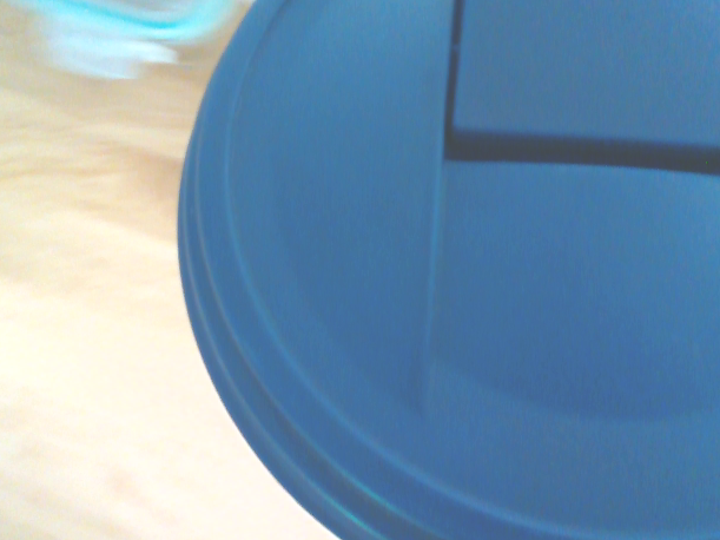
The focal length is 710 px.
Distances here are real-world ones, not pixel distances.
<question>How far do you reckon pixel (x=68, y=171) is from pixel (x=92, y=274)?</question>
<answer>roughly 6.8cm</answer>
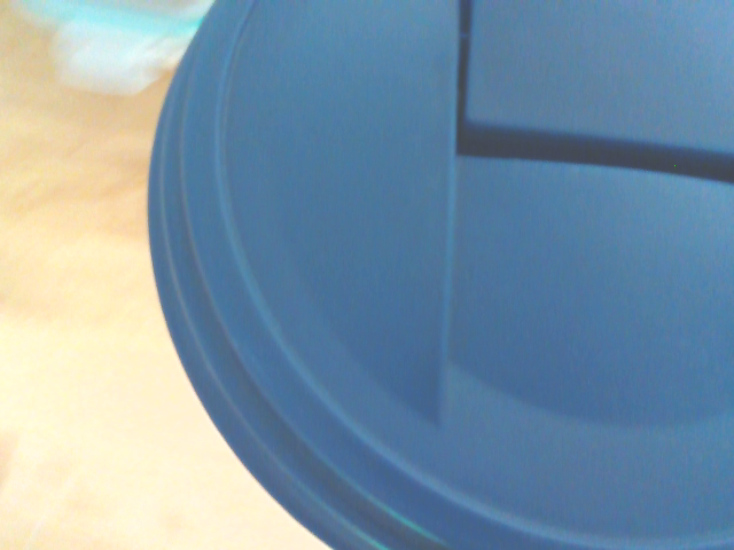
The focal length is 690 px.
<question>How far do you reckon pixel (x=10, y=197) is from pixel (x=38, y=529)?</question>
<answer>roughly 18.8cm</answer>
